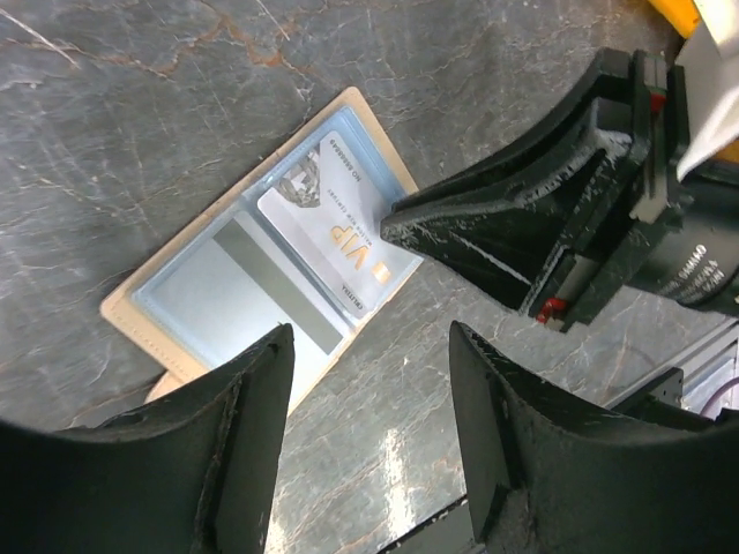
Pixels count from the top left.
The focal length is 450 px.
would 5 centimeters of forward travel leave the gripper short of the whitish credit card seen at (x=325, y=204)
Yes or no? Yes.
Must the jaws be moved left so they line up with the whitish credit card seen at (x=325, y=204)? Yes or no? Yes.
